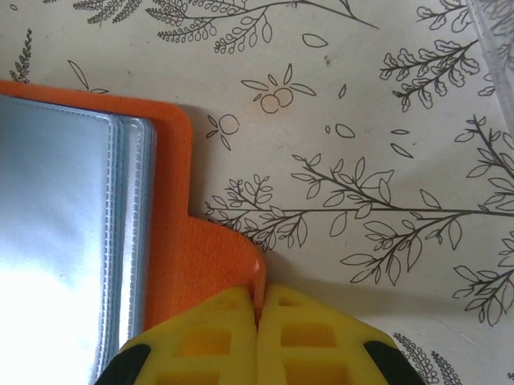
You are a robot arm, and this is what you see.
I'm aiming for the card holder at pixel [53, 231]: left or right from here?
left
